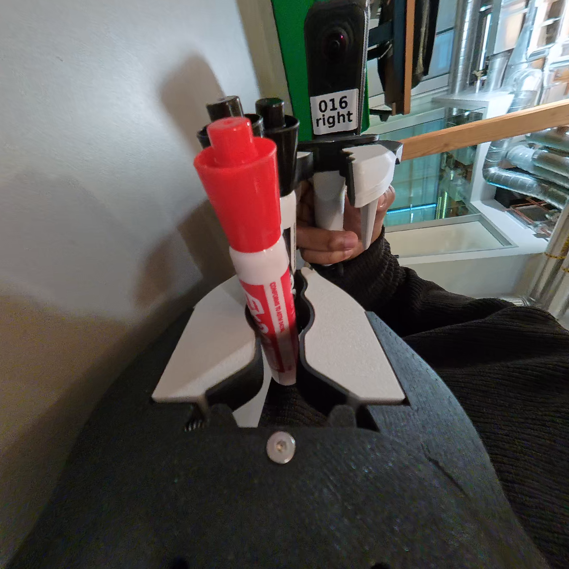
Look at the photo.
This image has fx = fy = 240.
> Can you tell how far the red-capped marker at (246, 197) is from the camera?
0.05 m
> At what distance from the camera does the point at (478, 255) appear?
2.74 m
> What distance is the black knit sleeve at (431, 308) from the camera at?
0.34 m
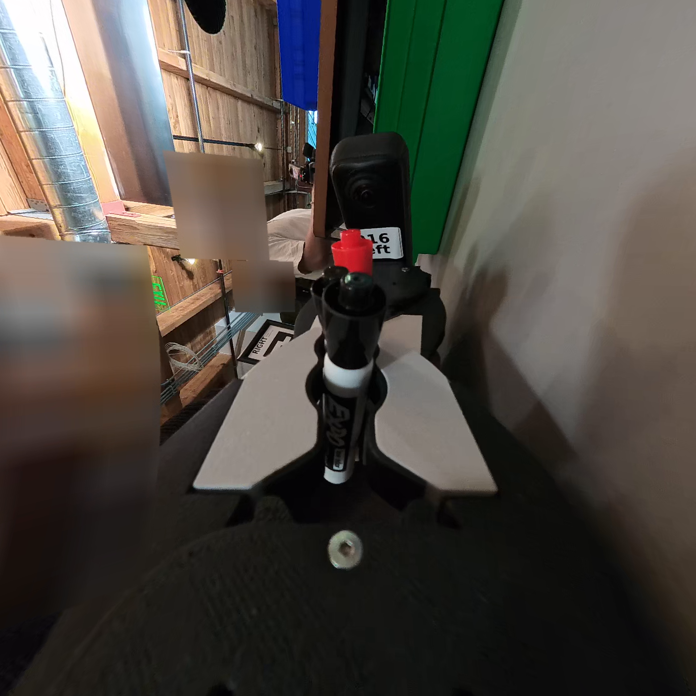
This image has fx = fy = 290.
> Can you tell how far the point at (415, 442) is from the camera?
0.08 m
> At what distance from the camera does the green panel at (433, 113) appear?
0.31 m
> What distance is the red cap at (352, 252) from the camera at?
0.11 m
